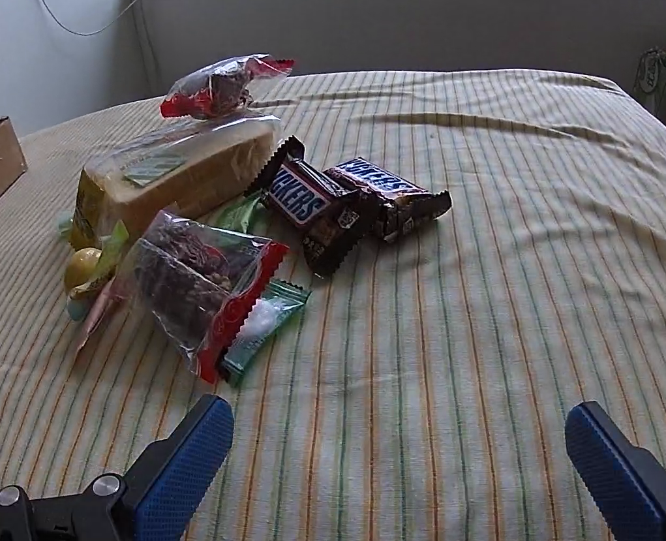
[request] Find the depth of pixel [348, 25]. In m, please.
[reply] Its depth is about 0.679m.
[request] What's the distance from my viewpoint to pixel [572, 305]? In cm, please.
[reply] The camera is 14.4cm from pixel [572, 305].
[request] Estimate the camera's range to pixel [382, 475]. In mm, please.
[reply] Its depth is about 109mm.
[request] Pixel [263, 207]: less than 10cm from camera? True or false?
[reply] False.
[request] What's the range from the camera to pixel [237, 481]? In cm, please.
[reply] Close to 11.2cm.
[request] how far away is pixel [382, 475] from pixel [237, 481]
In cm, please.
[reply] Estimated: 4.6cm.
